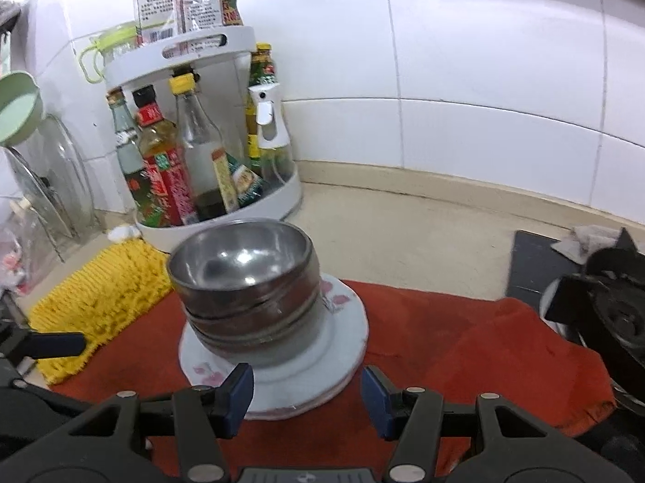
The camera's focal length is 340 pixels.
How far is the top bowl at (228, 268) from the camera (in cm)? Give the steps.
True span ~ 10.8 cm
Edge pixels: (177, 292), (304, 233)
Apparent span = sqrt((304 - 177)**2 + (292 - 233)**2) = 140 px
Depth = focal length * true span / apparent span = 340 * 10.8 / 140 = 26.2 cm
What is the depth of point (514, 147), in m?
0.42
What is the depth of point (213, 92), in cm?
63.3
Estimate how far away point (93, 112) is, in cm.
46.8
